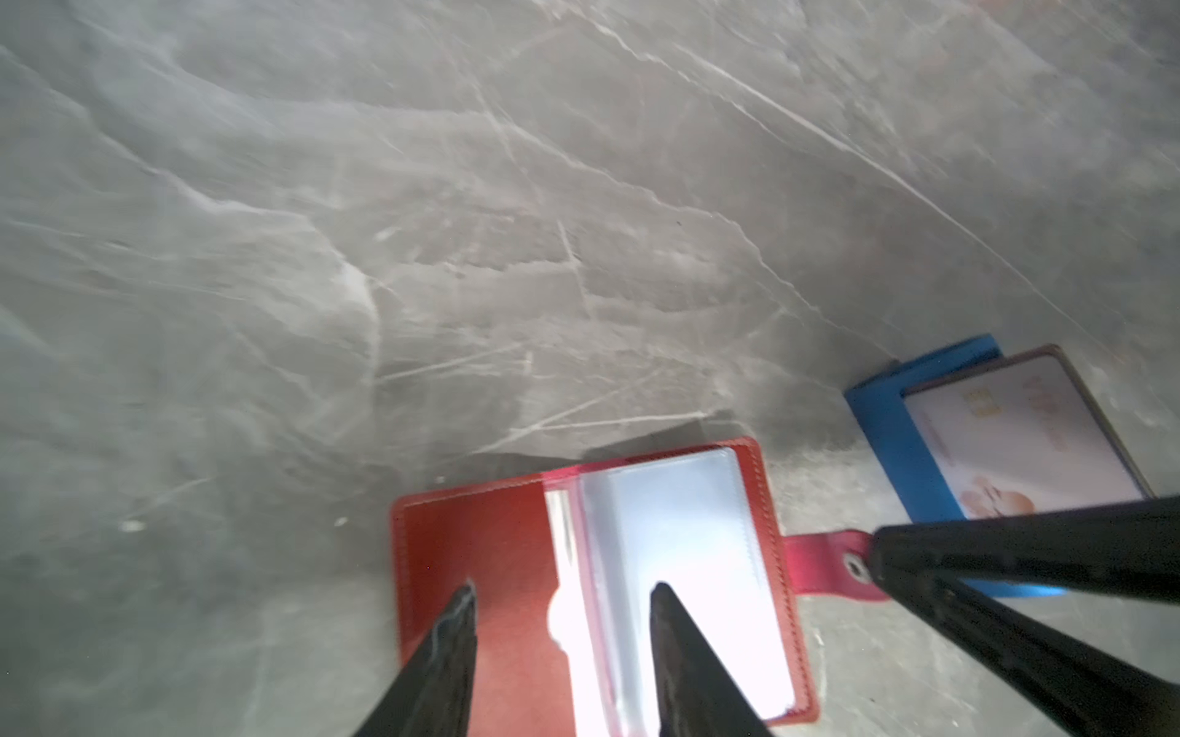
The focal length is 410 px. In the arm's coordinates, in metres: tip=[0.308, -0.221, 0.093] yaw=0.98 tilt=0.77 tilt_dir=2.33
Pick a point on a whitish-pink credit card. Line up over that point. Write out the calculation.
Whitish-pink credit card: pixel (1015, 440)
Spot straight below the gripper: (538, 556)
Offset right in the image ~ 0.202 m
Offset up in the image ~ 0.042 m
Image right, in the arm's axes = (cos(yaw), sin(yaw)) = (cos(0.98), sin(0.98)) = (0.557, 0.830)
Image up, in the arm's axes = (-sin(yaw), cos(yaw)) = (-0.830, 0.557)
Move = offset right * image right + offset up * image up = 0.202 * (0.557, 0.830) + 0.042 * (-0.830, 0.557) = (0.078, 0.191) m
Goal = tip + move = (0.308, -0.221) + (0.078, 0.191) = (0.386, -0.030) m
Distance to move = sqrt(0.078**2 + 0.191**2) = 0.206 m
Lined up before moving (within 0.02 m)? 0.206 >= 0.02, so no
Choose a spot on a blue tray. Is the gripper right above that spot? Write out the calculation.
Blue tray: pixel (894, 434)
Spot straight below the gripper: (538, 556)
Offset right in the image ~ 0.175 m
Offset up in the image ~ 0.049 m
Image right, in the arm's axes = (cos(yaw), sin(yaw)) = (cos(0.98), sin(0.98)) = (0.557, 0.830)
Image up, in the arm's axes = (-sin(yaw), cos(yaw)) = (-0.830, 0.557)
Move = offset right * image right + offset up * image up = 0.175 * (0.557, 0.830) + 0.049 * (-0.830, 0.557) = (0.057, 0.173) m
Goal = tip + move = (0.308, -0.221) + (0.057, 0.173) = (0.365, -0.048) m
Distance to move = sqrt(0.057**2 + 0.173**2) = 0.182 m
Lined up (within 0.02 m)? 0.182 >= 0.02, so no
